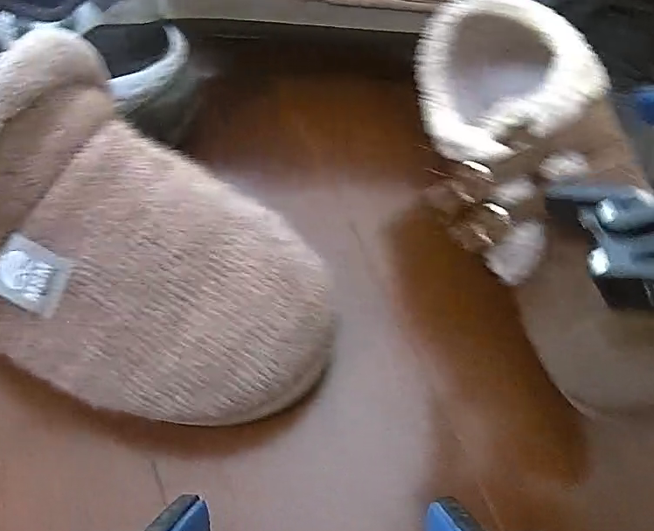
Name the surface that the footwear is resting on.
A shiny reddish-brown floor

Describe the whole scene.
A fuzzy pinkish-brown slipper with a small grey tag lies on the left of a shiny reddish-brown floor, with another dark and light-coloured shoe partly visible behind it. On the right is a brown shoe with cream fleece trim and shiny decorations, with a dark grey mechanical-looking part in front of it. Two blue-and-black tips, probably the gripper's, poke in at the bottom edge, and the image is slightly blurry.

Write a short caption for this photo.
Fuzzy slipper and fleece-trimmed shoe

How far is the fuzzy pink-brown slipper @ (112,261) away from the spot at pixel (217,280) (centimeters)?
4.5 cm

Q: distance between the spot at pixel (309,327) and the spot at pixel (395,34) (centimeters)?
20.8 cm

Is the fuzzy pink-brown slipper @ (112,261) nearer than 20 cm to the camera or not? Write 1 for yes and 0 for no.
0

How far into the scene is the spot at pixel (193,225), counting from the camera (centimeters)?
26.7 cm

